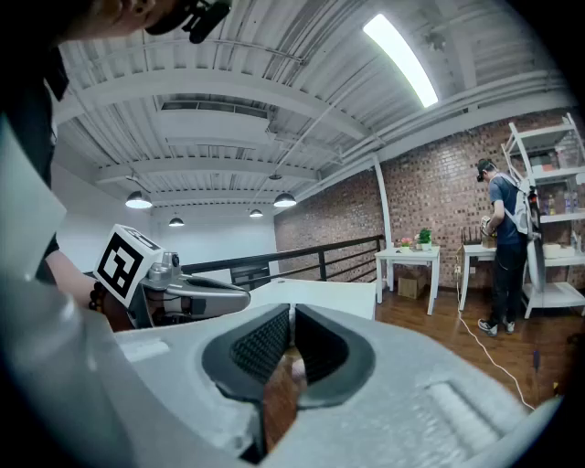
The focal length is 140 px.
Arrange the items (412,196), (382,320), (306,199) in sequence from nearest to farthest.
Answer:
(382,320), (412,196), (306,199)

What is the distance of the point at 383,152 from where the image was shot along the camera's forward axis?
2117mm

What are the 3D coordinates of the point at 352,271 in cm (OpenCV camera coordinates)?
(139.8, 83.8, 306.0)

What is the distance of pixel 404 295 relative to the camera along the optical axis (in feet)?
5.54

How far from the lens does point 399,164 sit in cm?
193.2

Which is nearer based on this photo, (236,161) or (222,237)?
(236,161)

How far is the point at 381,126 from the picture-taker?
1.88m

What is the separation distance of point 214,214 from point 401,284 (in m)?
6.00

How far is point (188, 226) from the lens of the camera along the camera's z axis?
14.902ft

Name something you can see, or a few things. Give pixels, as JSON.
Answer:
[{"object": "tissue", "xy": [297, 369]}]

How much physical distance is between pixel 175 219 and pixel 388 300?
5.74 meters

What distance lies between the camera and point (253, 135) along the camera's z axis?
5.451ft

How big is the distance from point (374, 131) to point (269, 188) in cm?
352.7

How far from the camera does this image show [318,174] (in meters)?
3.69

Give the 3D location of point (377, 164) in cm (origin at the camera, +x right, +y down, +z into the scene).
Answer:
(158.0, -132.8, 217.4)

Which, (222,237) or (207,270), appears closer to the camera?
(207,270)

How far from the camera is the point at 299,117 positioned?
1.77 m

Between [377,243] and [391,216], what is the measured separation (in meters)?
0.58
